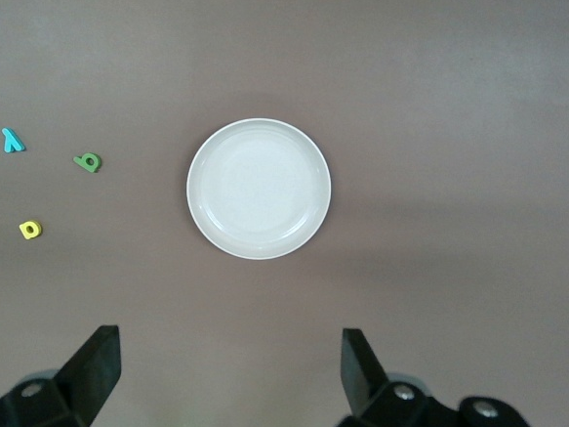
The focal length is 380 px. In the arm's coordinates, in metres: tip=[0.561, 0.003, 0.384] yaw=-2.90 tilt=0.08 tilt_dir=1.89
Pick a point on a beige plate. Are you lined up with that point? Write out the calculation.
Beige plate: pixel (259, 190)
Going straight down, the gripper lands at: (246, 188)
Error right in the picture ≈ 0.017 m
Error up in the picture ≈ -0.003 m
Picture right, in the arm's axes = (cos(yaw), sin(yaw)) = (cos(-2.90), sin(-2.90)) = (-0.971, -0.239)
Picture up, in the arm's axes = (-sin(yaw), cos(yaw)) = (0.239, -0.971)
Move = error right × picture right + error up × picture up = 0.017 × (-0.971, -0.239) + (-0.003) × (0.239, -0.971) = (-0.017, -0.001) m
New position = tip + move = (0.561, 0.003) + (-0.017, -0.001) = (0.544, 0.002) m
Distance to move = √((-0.017)² + (-0.001)²) = 0.017 m
Lined up (within 0.02 m)? 0.017 < 0.02, so yes
